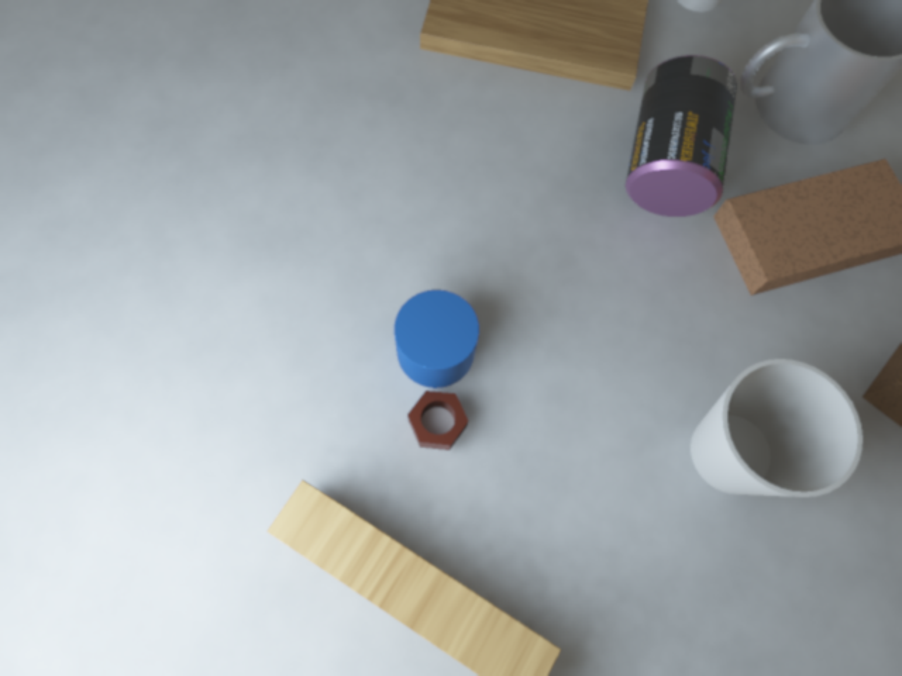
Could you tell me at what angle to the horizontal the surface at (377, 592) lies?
roughly 0°
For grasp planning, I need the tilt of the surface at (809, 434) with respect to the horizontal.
roughly 82°
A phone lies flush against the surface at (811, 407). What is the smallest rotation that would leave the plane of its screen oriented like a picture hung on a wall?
roughly 8°
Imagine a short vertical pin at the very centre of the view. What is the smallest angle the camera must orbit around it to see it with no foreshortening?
roughly 70°
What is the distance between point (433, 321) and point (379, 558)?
roughly 16.3 centimeters
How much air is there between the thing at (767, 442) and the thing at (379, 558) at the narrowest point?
roughly 15.4 centimeters
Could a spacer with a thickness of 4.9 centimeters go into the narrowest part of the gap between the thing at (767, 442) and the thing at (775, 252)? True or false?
true
